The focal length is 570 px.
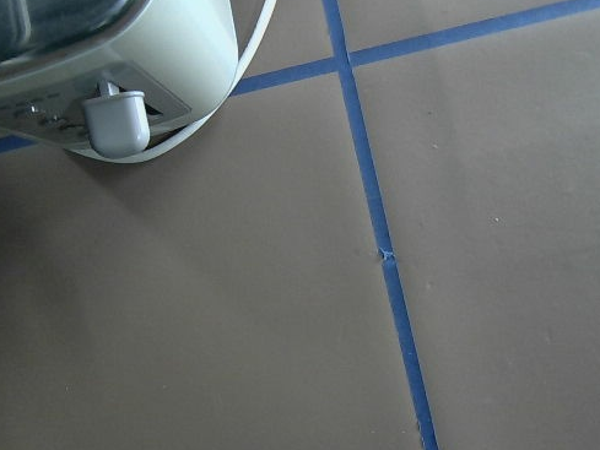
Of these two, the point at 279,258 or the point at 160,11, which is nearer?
the point at 160,11

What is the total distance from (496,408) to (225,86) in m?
0.275

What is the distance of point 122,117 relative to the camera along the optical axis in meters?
0.256

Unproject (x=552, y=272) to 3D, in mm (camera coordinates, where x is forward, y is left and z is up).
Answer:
(374, -169, -32)

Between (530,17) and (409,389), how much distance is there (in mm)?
261

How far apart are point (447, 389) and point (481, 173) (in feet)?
0.483

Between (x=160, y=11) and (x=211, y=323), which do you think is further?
(x=211, y=323)

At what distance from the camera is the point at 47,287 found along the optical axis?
0.398 metres

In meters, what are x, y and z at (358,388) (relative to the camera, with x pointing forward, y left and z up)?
(0.382, -0.040, -0.111)

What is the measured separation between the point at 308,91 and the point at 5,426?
0.312 metres

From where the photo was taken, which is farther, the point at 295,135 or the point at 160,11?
the point at 295,135

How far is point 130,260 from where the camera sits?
39.4 centimetres

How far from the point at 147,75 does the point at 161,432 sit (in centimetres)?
24.7

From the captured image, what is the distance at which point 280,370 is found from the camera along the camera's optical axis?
38.6cm

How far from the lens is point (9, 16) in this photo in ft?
0.696

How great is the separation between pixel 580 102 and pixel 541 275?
0.117 metres

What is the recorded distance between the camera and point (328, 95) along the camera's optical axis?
38.6 centimetres

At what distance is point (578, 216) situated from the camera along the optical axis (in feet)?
1.226

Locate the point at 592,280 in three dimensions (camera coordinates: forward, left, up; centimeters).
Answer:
(37.3, -19.5, -3.7)

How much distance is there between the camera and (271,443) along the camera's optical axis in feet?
1.267

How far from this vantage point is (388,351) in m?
0.381
